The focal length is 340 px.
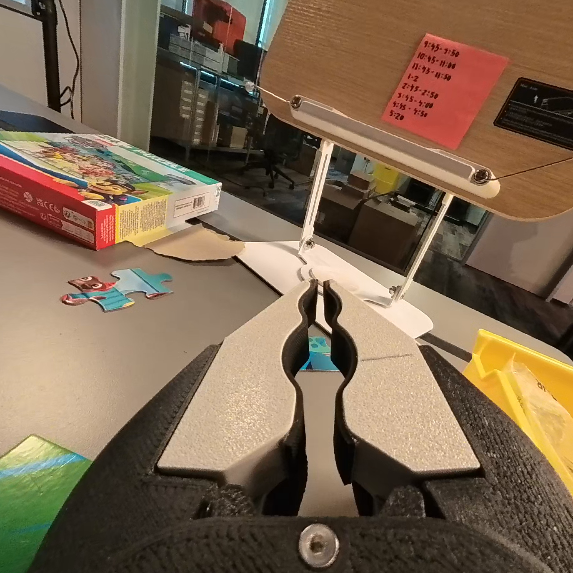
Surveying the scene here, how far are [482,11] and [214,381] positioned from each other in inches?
14.55

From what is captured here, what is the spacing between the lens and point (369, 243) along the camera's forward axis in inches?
110.64

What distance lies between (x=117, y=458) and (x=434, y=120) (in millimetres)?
335

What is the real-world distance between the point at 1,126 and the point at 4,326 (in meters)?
0.471

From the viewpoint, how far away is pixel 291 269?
0.403m

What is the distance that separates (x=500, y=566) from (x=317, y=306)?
28.2cm

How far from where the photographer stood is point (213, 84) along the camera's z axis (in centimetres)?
378.4

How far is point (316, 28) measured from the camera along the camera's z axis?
358 millimetres

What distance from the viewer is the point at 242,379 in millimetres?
85

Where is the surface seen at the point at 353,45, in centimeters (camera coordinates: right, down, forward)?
(6.8, -22.9, 33.8)

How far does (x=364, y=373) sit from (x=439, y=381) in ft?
0.062

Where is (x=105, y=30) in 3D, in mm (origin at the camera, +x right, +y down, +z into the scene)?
(-1391, -1987, 3004)

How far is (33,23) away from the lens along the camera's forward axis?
9.291ft

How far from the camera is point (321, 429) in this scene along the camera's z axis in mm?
207

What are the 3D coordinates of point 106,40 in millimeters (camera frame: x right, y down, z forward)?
(-1392, -1928, 3027)

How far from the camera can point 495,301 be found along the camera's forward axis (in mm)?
2775

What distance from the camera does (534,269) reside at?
3.341 metres

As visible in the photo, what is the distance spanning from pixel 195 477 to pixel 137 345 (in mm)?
187
